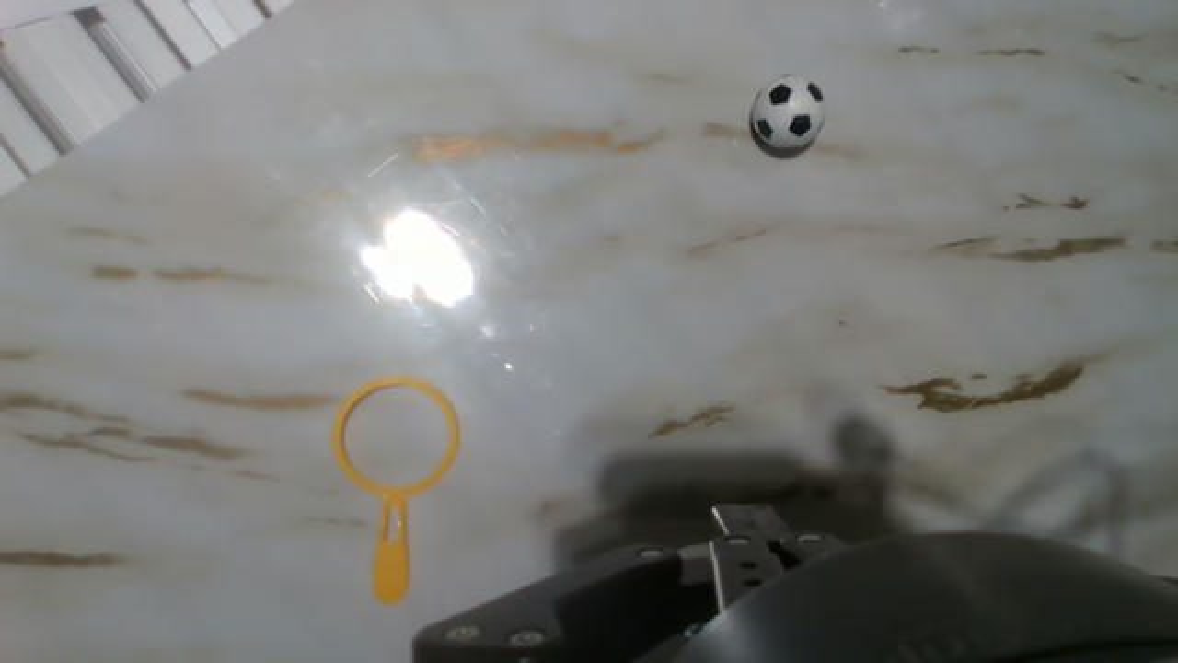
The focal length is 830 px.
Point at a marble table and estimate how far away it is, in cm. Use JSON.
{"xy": [643, 315], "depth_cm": 42.5}
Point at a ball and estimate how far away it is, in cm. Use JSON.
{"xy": [788, 113], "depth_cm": 40.4}
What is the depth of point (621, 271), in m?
0.425
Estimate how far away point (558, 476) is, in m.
0.420
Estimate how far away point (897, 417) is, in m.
0.439
